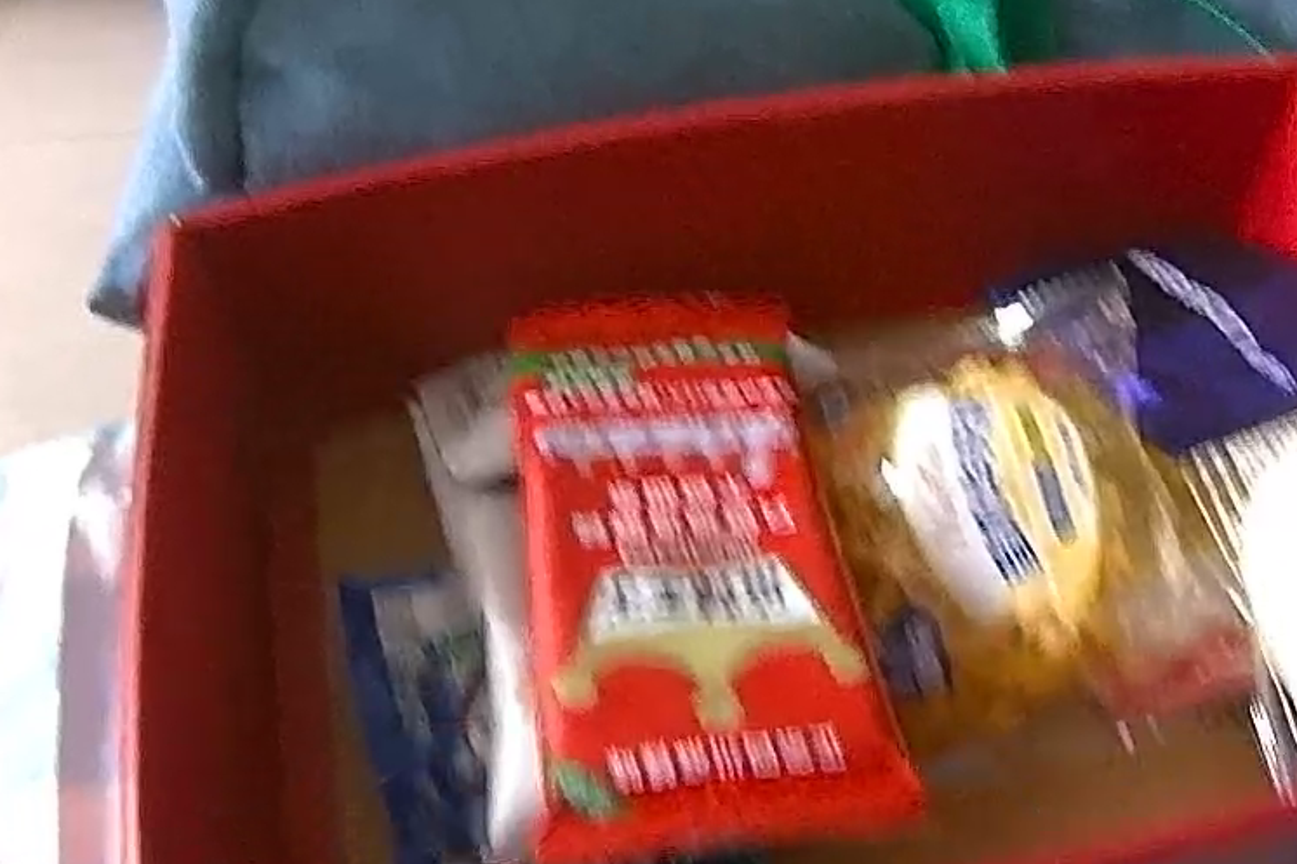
left or right: which way does the purple packet @ 1250,332 go to reach the blue packet @ 423,713?
left

Is the width of the red packet @ 682,572 smaller than 8 cm? Yes or no?
Yes.

Is the blue packet @ 423,713 found to the left or right of the golden pastry in this wrist-cam image?
left

In this photo, which way must the red packet @ 682,572 travel vertically to reach the purple packet @ 1250,332: up or down?
up

To bring the blue packet @ 423,713 to the red packet @ 682,572, is the motion to the right or to the left in the image?
right

